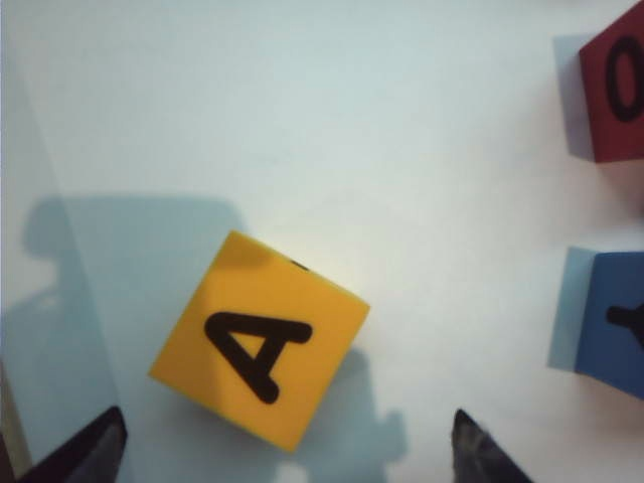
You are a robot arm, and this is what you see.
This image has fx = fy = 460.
Edge to edge, the cube at (256, 347) spans 1.9 inches.
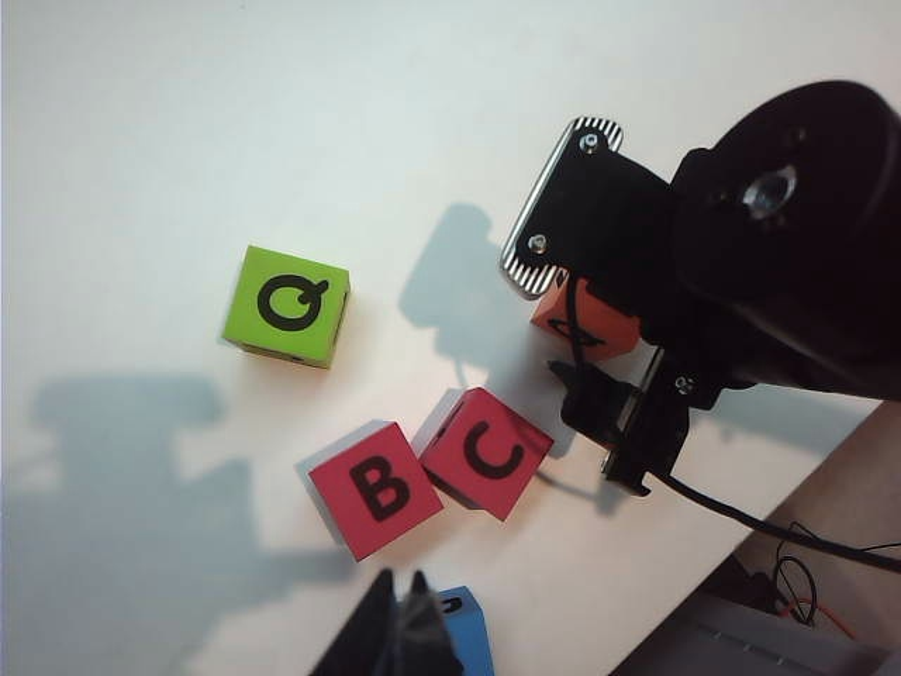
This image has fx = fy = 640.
Edge to edge, the red block at (376, 492) spans 1.9 inches.
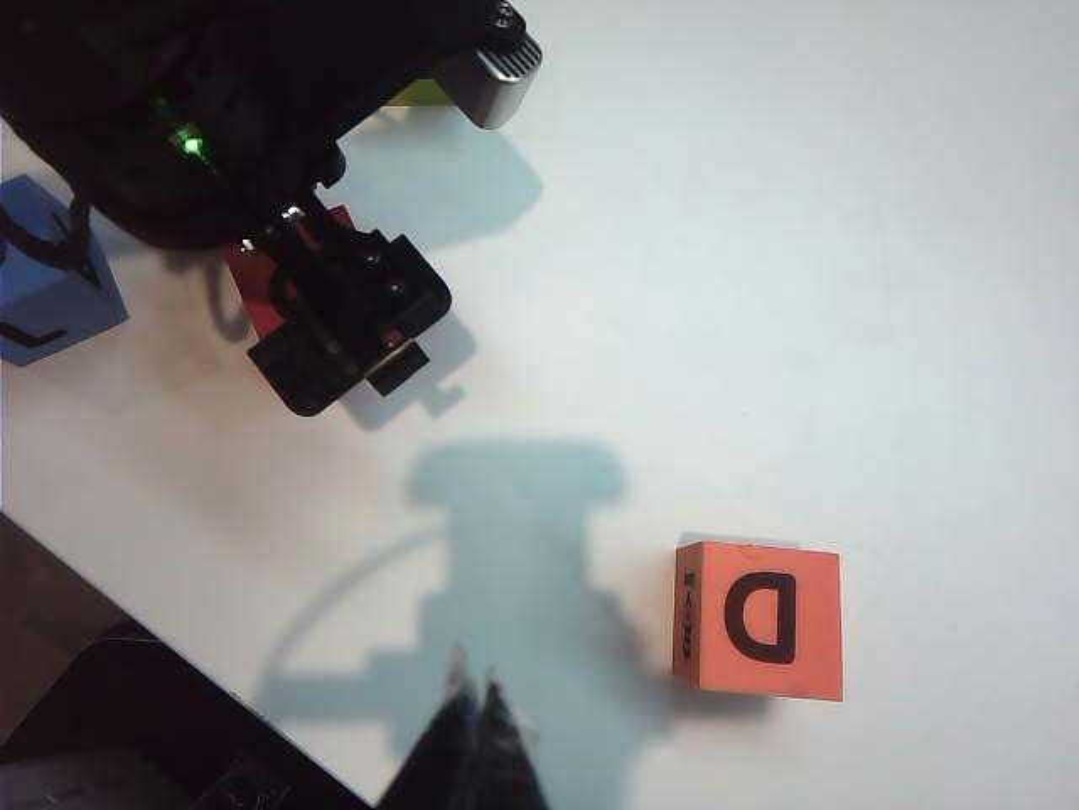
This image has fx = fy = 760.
Edge to edge, the orange block at (759, 611) spans 2.4 inches.
